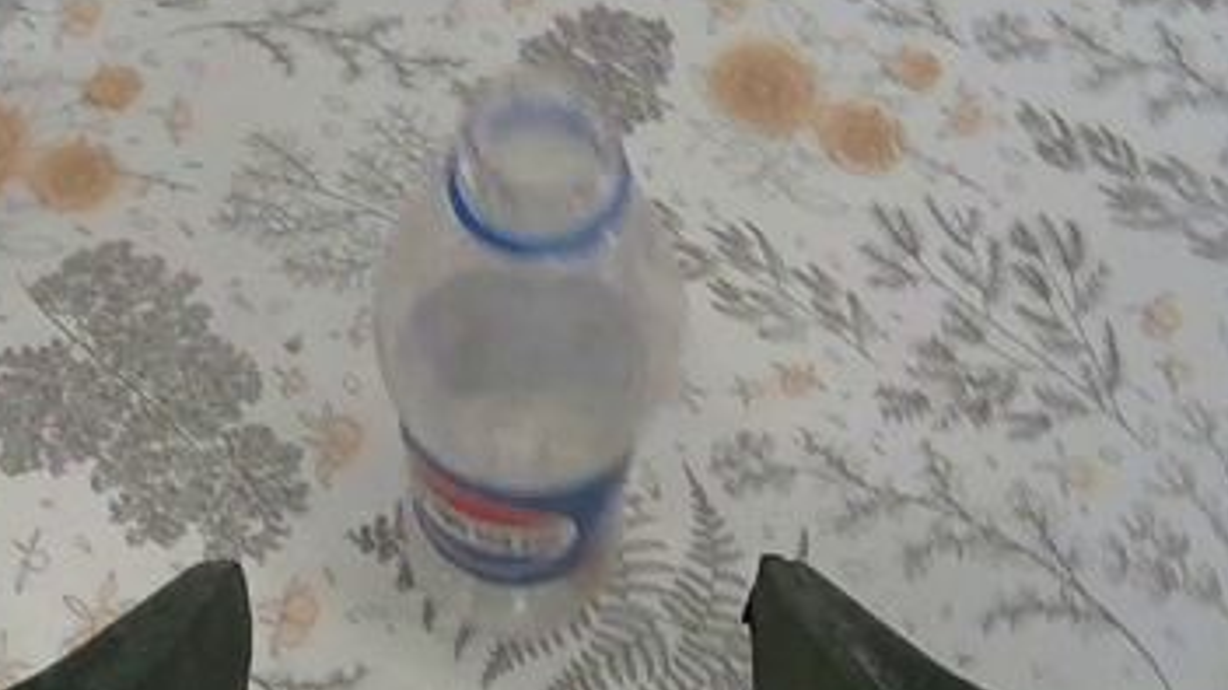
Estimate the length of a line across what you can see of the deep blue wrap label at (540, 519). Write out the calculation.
Real size: about 5.0 cm
Endpoints: (413, 505), (612, 527)
Apparent size = sqrt((612 - 413)^2 + (527 - 505)^2) = 200 px
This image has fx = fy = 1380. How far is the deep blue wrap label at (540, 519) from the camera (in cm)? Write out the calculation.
Depth = focal length * real size / apparent size = 1380 * 5.0 / 200 = 34.5 cm
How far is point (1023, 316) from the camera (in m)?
0.47
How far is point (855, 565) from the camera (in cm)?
43.4
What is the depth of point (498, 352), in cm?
26.0
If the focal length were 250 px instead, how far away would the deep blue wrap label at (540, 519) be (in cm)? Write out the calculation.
Depth = focal length * real size / apparent size = 250 * 5.0 / 200 = 6.2 cm
